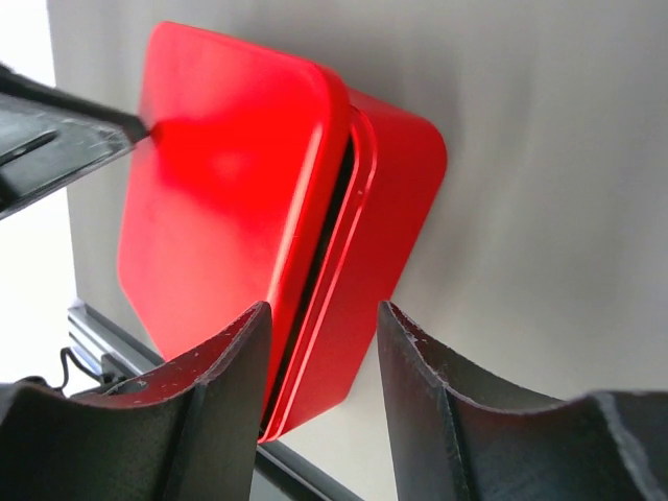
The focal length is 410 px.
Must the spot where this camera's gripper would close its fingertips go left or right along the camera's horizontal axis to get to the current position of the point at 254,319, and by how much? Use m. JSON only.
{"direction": "left", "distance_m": 0.020}

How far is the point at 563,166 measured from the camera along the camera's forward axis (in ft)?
0.498

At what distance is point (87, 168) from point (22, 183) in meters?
0.032

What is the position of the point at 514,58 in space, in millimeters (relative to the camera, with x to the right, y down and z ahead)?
(71, -77, 159)

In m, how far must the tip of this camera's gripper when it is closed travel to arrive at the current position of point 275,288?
0.026

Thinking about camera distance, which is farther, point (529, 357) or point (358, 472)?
point (358, 472)

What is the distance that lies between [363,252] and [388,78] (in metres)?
0.091

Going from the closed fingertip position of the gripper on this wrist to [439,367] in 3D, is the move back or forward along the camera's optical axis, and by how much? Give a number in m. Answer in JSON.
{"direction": "back", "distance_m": 0.062}

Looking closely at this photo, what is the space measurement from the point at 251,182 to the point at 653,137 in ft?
0.475

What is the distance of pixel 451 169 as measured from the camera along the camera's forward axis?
0.602ft

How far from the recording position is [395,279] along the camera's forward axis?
20.8 centimetres

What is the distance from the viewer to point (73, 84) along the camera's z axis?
21.28 inches

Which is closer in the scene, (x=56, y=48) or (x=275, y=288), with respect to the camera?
(x=275, y=288)

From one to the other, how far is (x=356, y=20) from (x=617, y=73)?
0.126 metres

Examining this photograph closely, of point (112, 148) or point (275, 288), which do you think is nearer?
point (275, 288)

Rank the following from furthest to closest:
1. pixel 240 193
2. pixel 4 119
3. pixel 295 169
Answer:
1. pixel 4 119
2. pixel 240 193
3. pixel 295 169

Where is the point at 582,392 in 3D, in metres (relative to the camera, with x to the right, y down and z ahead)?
(0.096, 0.054, 0.156)

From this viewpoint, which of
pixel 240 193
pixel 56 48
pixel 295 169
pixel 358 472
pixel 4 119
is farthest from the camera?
pixel 56 48

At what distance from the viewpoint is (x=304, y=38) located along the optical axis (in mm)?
236

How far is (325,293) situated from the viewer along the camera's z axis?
172 mm

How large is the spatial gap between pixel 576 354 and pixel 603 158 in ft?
0.242

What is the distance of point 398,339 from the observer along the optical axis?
106 millimetres

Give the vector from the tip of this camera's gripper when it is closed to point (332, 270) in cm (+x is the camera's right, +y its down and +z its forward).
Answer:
(0.3, -1.3, 1.8)

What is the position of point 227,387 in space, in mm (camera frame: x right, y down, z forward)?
(-22, 27, 83)

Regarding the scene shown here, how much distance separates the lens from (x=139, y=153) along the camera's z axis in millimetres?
262

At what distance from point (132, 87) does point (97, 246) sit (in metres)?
0.248

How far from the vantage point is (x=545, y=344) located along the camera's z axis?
0.538 feet
